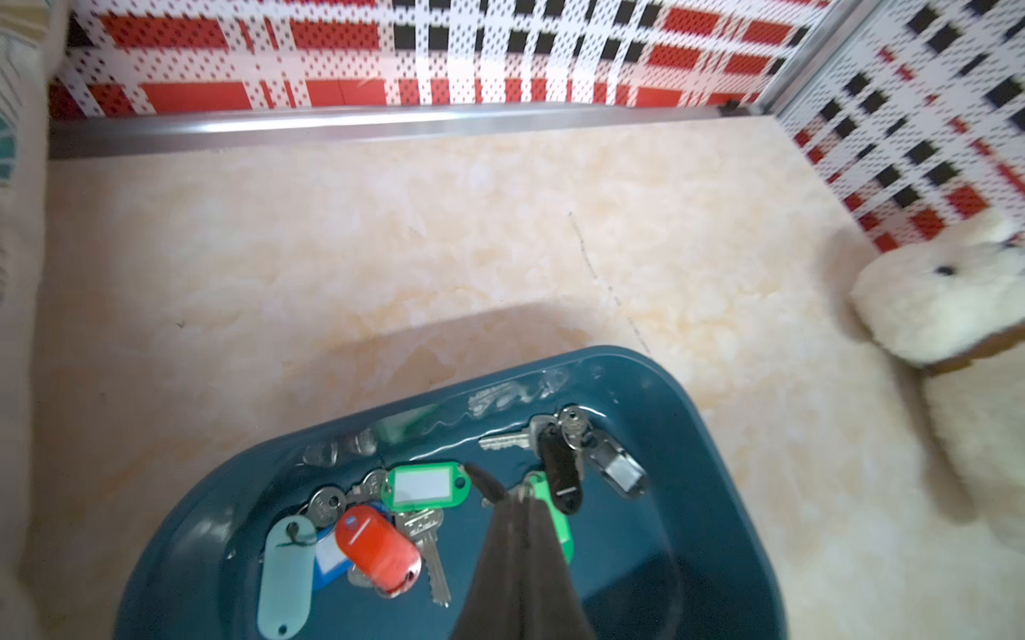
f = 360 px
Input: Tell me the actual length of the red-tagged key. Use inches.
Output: 1.9 inches.
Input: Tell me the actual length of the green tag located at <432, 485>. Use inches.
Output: 1.9 inches.
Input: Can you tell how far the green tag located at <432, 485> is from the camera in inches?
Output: 8.1 inches.
